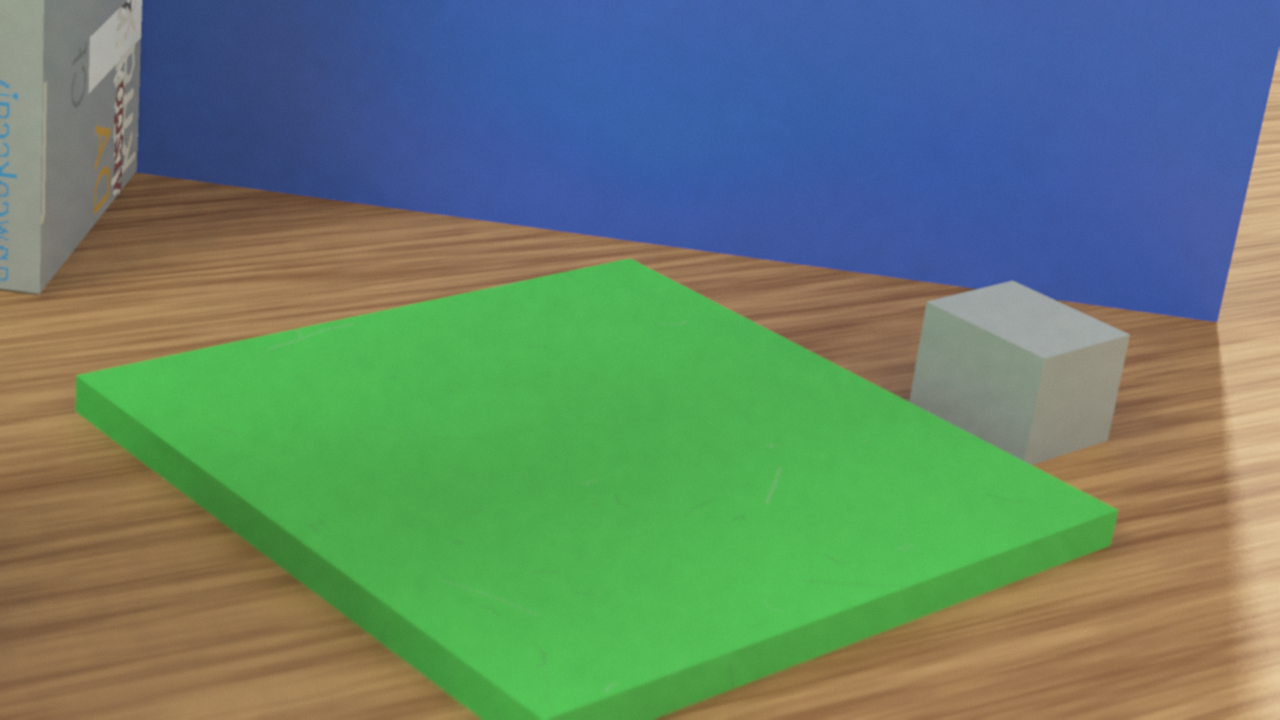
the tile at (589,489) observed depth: 32.2 cm.
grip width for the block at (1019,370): 3.2 cm.
